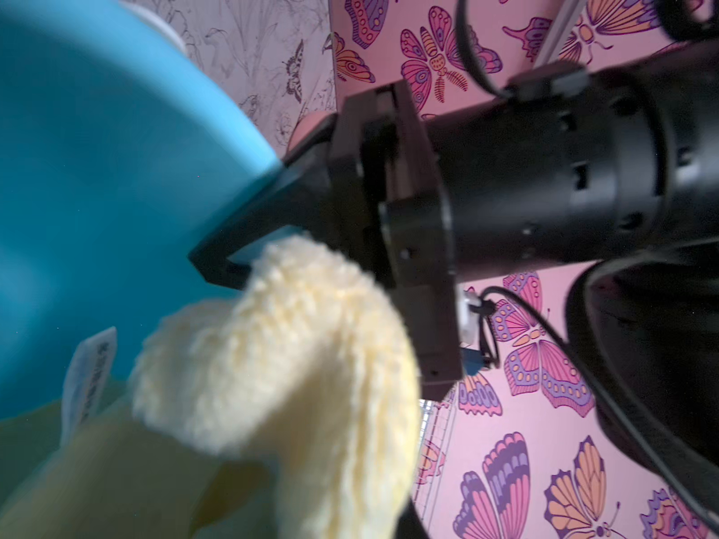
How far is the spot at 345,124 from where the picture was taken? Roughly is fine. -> It's 0.09 meters away.
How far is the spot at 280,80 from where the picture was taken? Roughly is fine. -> It's 0.48 meters away.
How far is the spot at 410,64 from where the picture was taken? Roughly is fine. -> It's 0.64 meters away.
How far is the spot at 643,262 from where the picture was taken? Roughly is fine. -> It's 0.11 meters away.
